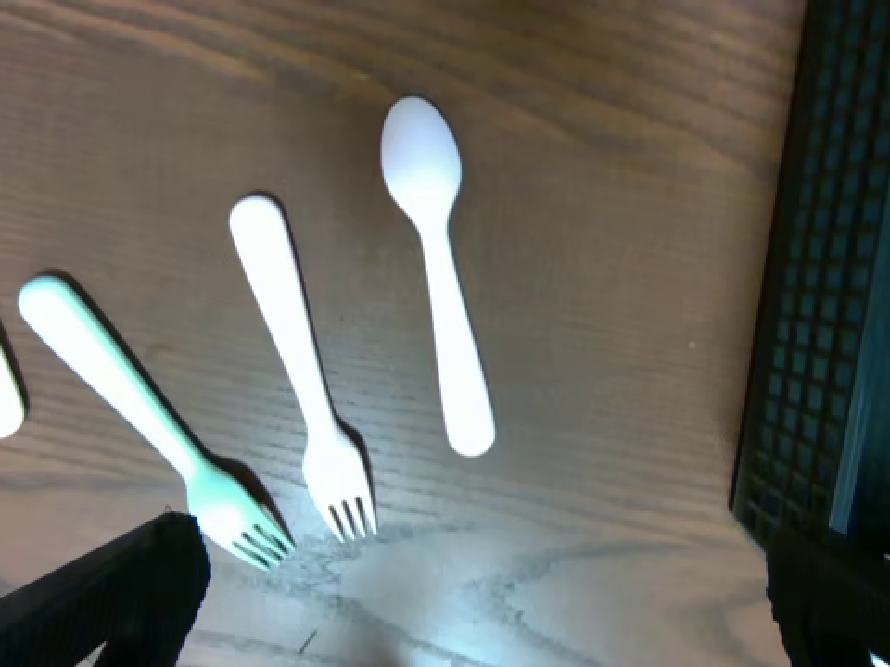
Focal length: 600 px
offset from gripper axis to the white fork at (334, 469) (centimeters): left: 6.4, down: 10.2
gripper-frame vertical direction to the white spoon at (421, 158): up
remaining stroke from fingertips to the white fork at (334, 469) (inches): 5.8
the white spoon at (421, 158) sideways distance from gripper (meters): left: 0.024
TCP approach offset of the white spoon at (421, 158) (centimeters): 19.6
